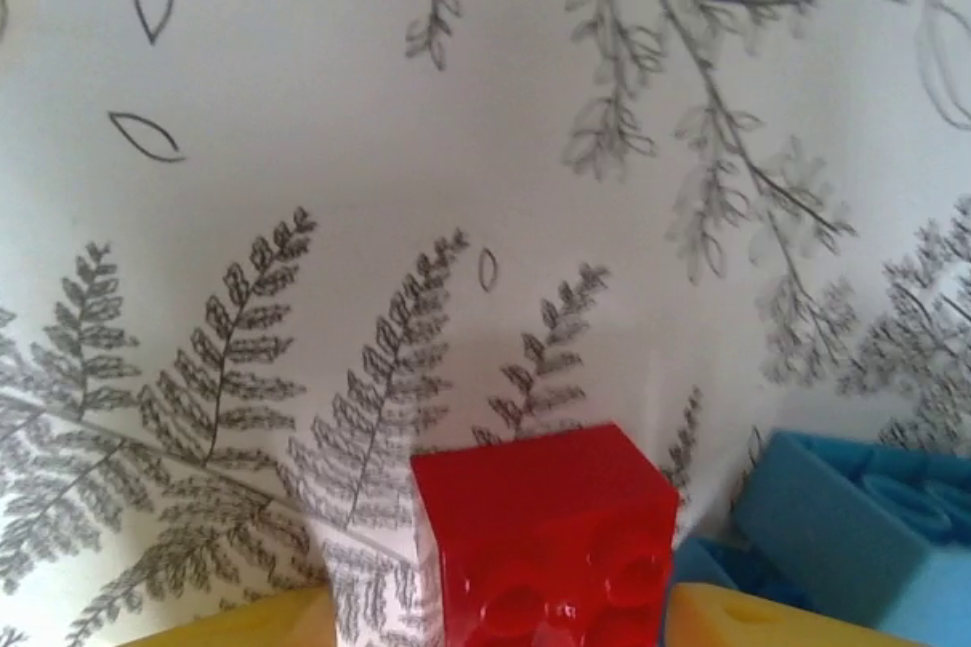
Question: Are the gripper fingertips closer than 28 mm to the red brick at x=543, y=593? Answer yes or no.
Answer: Yes

